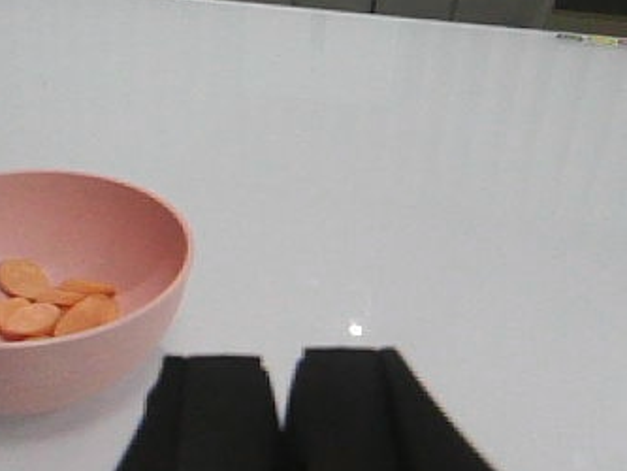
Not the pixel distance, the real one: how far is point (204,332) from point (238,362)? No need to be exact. ~31 cm
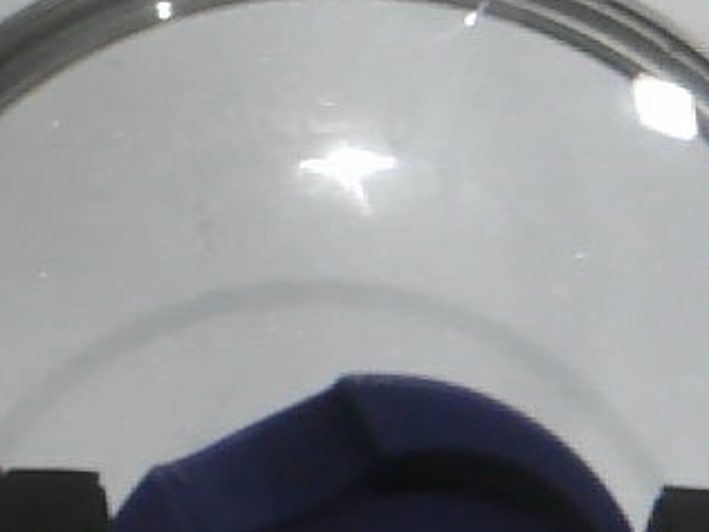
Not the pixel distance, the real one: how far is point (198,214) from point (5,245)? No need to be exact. ~4 cm
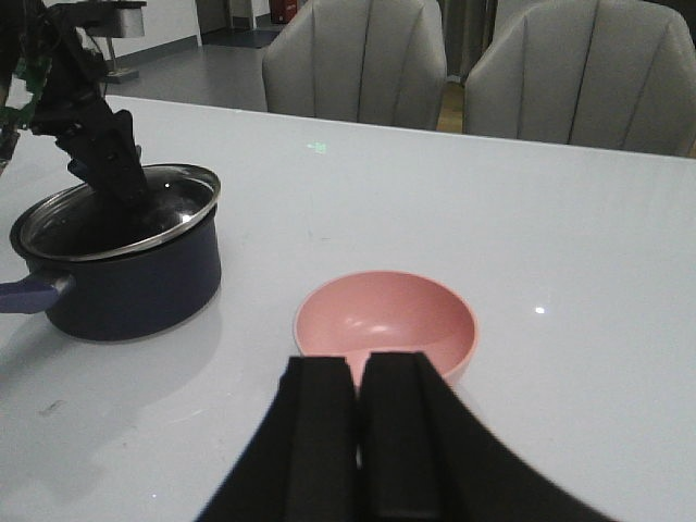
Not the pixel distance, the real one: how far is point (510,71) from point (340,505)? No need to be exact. ~127 cm
